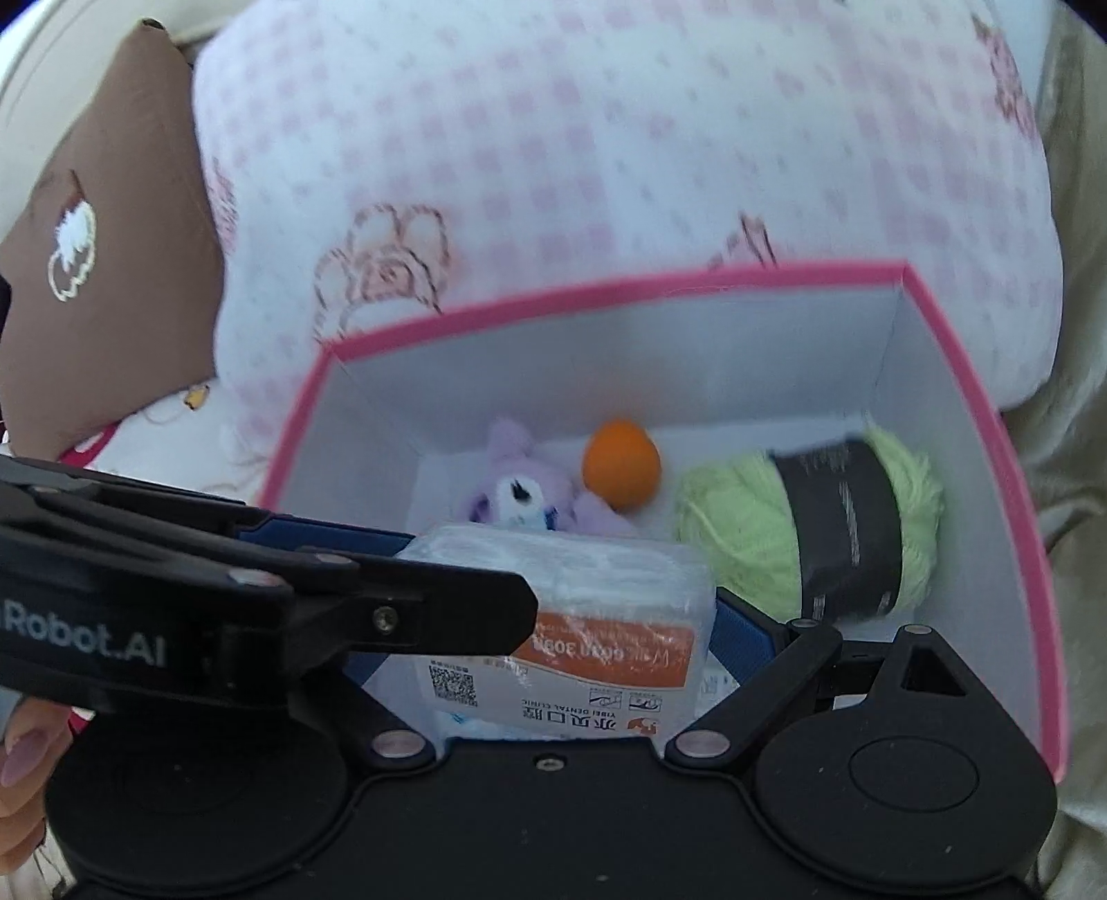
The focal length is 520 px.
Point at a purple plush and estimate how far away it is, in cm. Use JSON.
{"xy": [528, 491], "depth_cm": 24.3}
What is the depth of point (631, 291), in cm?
20.4
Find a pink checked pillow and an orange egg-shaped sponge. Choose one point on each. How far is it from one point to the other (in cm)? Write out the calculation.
Pink checked pillow: at (401, 160), depth ≈ 24.4 cm
Orange egg-shaped sponge: at (620, 470), depth ≈ 24.4 cm
Difference in the image plane ≈ 21.2 cm
Depth difference = 24.4 − 24.4 = 0.0 cm
Total distance = √(difference in the image plane² + depth difference²) = √(21.2² + 0.0²) = 21.2 cm
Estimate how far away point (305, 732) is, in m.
0.055
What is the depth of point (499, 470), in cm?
25.4
